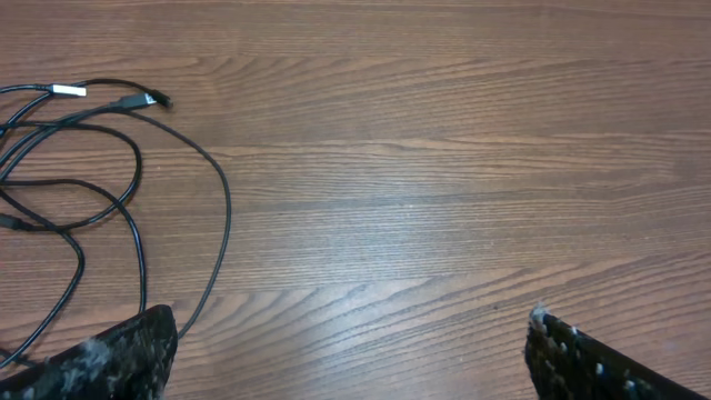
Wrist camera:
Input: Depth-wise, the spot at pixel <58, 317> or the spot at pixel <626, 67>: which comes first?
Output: the spot at pixel <58, 317>
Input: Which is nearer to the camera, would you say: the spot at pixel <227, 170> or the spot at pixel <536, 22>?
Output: the spot at pixel <227, 170>
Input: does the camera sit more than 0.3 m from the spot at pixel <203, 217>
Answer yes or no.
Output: yes
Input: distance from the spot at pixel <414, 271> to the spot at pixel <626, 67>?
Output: approx. 0.451 m
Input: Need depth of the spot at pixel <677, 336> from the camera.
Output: approx. 0.390 m
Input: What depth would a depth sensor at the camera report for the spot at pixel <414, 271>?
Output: approx. 0.378 m
